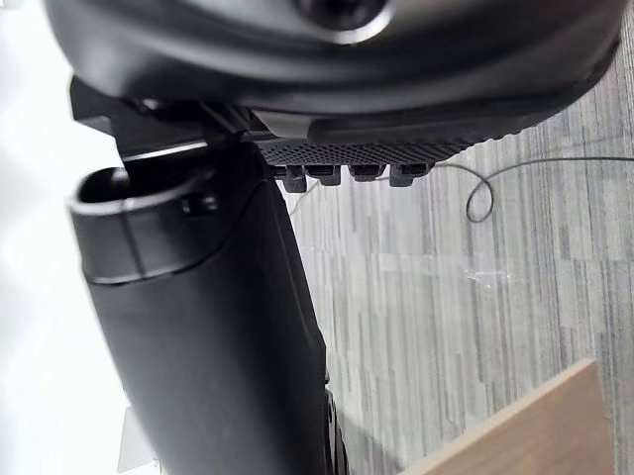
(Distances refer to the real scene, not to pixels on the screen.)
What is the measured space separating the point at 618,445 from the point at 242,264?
91.6 centimetres

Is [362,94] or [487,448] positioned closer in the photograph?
[362,94]

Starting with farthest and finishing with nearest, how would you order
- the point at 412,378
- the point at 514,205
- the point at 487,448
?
1. the point at 412,378
2. the point at 514,205
3. the point at 487,448

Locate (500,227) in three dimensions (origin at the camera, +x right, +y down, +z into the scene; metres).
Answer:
(0.464, -0.042, 0.785)

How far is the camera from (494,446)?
0.386 m

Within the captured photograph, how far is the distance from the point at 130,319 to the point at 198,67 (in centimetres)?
3.9

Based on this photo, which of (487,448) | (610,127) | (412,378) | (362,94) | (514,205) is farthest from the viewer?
(412,378)

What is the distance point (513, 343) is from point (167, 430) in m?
0.918

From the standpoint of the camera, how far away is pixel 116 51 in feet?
0.139

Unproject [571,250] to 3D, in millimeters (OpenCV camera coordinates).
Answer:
(543, 17, 654)

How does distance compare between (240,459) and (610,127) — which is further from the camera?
(610,127)

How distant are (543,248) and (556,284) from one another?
85mm

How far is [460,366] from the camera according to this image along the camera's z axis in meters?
0.917

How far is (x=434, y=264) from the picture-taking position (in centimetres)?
97.6

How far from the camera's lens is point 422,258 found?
1017 millimetres

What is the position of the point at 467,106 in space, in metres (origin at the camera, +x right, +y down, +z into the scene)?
(0.024, -0.023, 0.049)

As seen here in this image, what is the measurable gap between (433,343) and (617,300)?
0.521 m

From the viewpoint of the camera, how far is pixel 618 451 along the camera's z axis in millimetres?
588

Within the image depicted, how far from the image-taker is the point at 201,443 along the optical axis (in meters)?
0.055

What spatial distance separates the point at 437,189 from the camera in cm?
94.3

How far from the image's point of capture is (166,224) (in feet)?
0.144

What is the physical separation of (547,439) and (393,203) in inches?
31.91

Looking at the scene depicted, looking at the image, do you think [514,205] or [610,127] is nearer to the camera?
[610,127]
